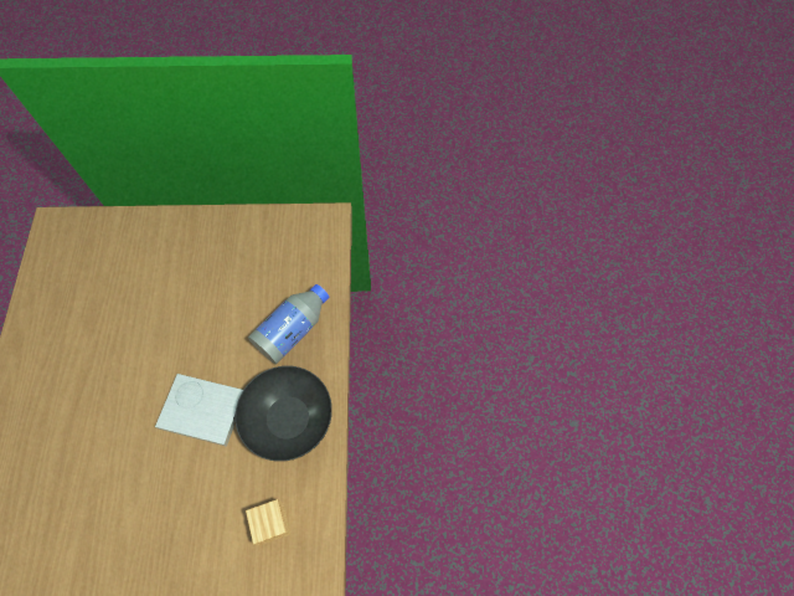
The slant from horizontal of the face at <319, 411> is 34°.
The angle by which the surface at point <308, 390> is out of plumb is 56°.
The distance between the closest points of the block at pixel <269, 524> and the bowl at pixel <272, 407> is 0.050 m.
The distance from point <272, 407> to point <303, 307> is 0.154 m.
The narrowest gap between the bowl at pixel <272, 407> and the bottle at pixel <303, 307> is 0.009 m.
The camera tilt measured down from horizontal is 65°.
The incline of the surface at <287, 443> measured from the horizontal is 27°.
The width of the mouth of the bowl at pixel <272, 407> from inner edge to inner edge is 0.133 m.
